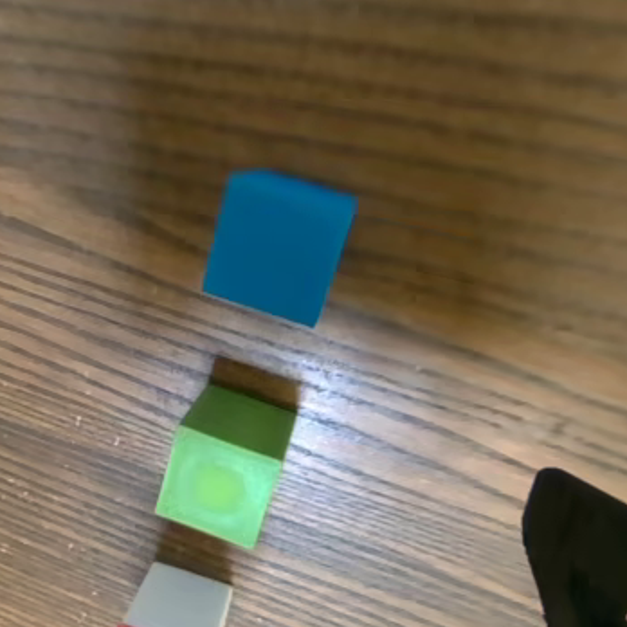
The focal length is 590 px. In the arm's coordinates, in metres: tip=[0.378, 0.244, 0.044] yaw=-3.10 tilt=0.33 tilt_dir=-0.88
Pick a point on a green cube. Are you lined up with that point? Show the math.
Green cube: at (233, 436)
Where the gripper would land: (289, 381)
Error right in the image ≈ -0.010 m
Error up in the image ≈ -0.008 m
Image right, in the arm's axes = (cos(yaw), sin(yaw)) = (cos(-3.10), sin(-3.10)) = (-0.999, -0.042)
Image up, in the arm's axes = (-sin(yaw), cos(yaw)) = (0.042, -0.999)
Move = error right × image right + error up × image up = -0.010 × (-0.999, -0.042) + (-0.008) × (0.042, -0.999) = (0.010, 0.008) m
New position = tip + move = (0.378, 0.244) + (0.010, 0.008) = (0.388, 0.252) m
Length of the move = √(0.010² + 0.008²) = 0.013 m
Lined up (within 0.02 m)? 0.013 < 0.02, so yes
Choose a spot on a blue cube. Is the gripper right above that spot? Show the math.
Blue cube: at (285, 217)
Where the gripper would land: (289, 381)
Error right in the image ≈ 0.001 m
Error up in the image ≈ 0.044 m
Image right, in the arm's axes = (cos(yaw), sin(yaw)) = (cos(-3.10), sin(-3.10)) = (-0.999, -0.042)
Image up, in the arm's axes = (-sin(yaw), cos(yaw)) = (0.042, -0.999)
Move = error right × image right + error up × image up = 0.001 × (-0.999, -0.042) + 0.044 × (0.042, -0.999) = (0.001, -0.044) m
New position = tip + move = (0.378, 0.244) + (0.001, -0.044) = (0.379, 0.200) m
Length of the move = √(0.001² + (-0.044)²) = 0.044 m
Lined up (within 0.02 m)? 0.044 ≥ 0.02, so no
